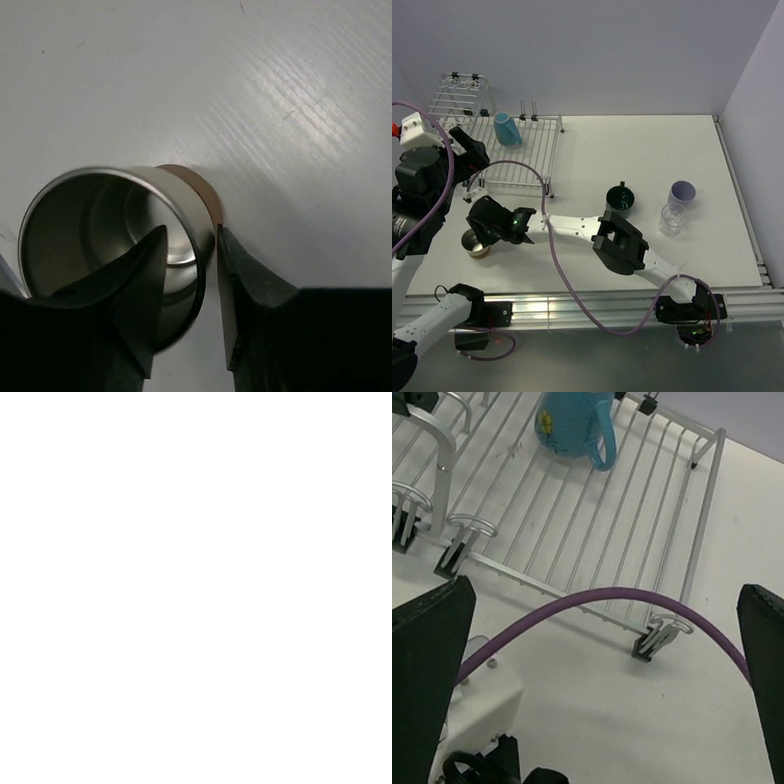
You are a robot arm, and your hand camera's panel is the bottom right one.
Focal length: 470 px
Prompt: Relative to the gripper, how far over to the left or right is the light-blue mug at column 575, row 410?
Response: 49 millimetres to the left

Prompt: How much does the wrist need to advance for the fingertips to be even with the light-blue mug at column 575, row 410?
Response: about 336 millimetres

